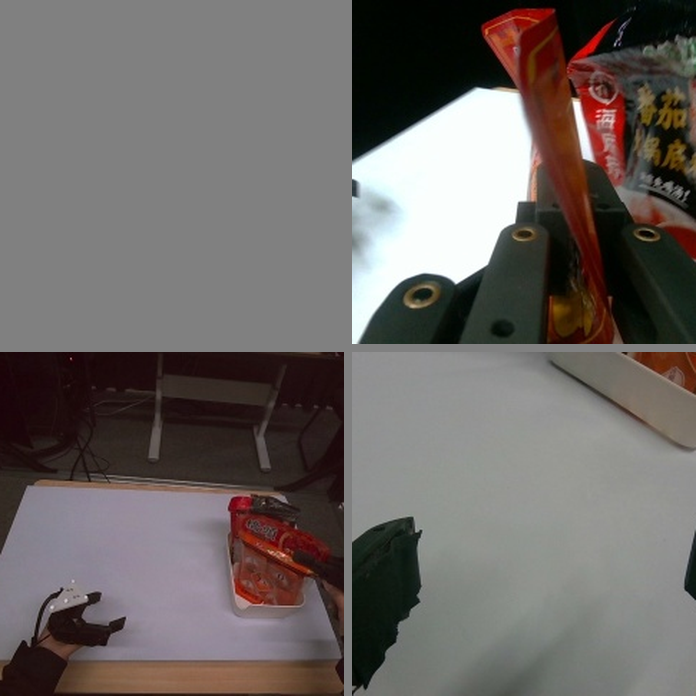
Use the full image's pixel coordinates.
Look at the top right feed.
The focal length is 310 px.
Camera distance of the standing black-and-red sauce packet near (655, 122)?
17.8 cm
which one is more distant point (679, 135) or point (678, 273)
point (679, 135)
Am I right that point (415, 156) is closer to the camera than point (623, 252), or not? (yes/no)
no
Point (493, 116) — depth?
65.2 cm
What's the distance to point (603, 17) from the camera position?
146.3 cm
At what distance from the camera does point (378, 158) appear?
66.0 cm
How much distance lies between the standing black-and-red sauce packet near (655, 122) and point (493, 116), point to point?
50.2 cm
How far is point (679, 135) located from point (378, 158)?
63.0 cm
